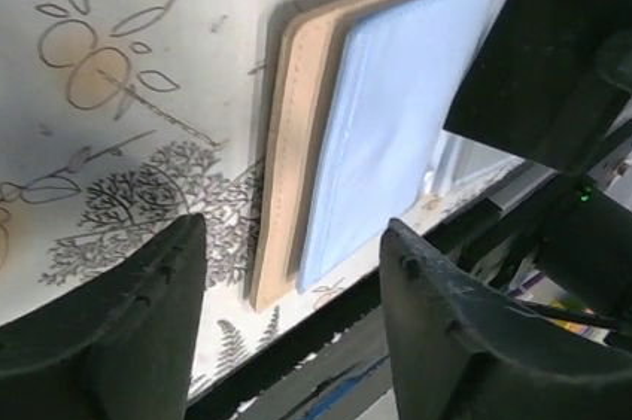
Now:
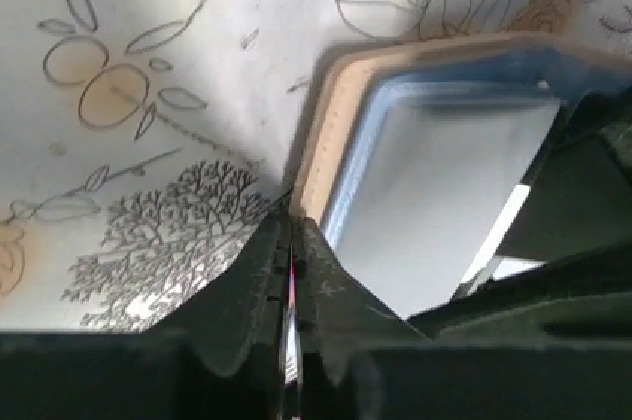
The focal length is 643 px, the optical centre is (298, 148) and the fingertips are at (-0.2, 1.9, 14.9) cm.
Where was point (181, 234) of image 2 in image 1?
[150, 215]
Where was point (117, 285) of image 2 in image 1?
[90, 267]
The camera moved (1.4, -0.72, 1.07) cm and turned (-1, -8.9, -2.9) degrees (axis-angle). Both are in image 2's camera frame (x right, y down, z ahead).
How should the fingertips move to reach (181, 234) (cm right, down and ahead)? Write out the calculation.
In image 1: (150, 215)
Lens distortion: small
Corrected for the turn = (150, 215) rotated by (1, 8.9, 2.9) degrees = (250, 197)
Disparity in x = 250 - 181 = 69 px
Pixels from centre = 250 - 298 = -48 px
Depth = (focal length * move right - pixels from centre * move ahead) / disparity = (643 * 1.4 - (-48) * 1.07) / 69 = (900.2 - (-51.36)) / 69 = 951.56 / 69 = 13.8 cm
Right of the camera = (x - centre x) * depth / focal length = (181 - 298) * 13.8 / 643 = -2.5 cm
Down from the camera = (y - centre y) * depth / focal length = (234 - 148) * 13.8 / 643 = 1.8 cm
From the fingertips = (right, down, depth) - fingertips = (-2.5, 1.8, 13.8) - (-0.2, 1.9, 14.9) = (-2.3, -0.1, -1.1) cm
Between the fingers? maybe
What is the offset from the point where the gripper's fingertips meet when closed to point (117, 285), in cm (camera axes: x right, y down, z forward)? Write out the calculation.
In image 1: (90, 267)
Lens distortion: small
Corrected for the turn = (90, 267) rotated by (1, 8.9, 2.9) degrees = (191, 243)
Disparity in x = 191 - 117 = 74 px
Pixels from centre = 191 - 298 = -107 px
Depth = (focal length * move right - pixels from centre * move ahead) / disparity = (643 * 1.4 - (-107) * 1.07) / 74 = (900.2 - (-114.49)) / 74 = 1014.69 / 74 = 13.7 cm
Right of the camera = (x - centre x) * depth / focal length = (117 - 298) * 13.7 / 643 = -3.9 cm
Down from the camera = (y - centre y) * depth / focal length = (285 - 148) * 13.7 / 643 = 2.9 cm
From the fingertips = (right, down, depth) - fingertips = (-3.9, 2.9, 13.7) - (-0.2, 1.9, 14.9) = (-3.7, 1.0, -1.2) cm
Between the fingers? maybe
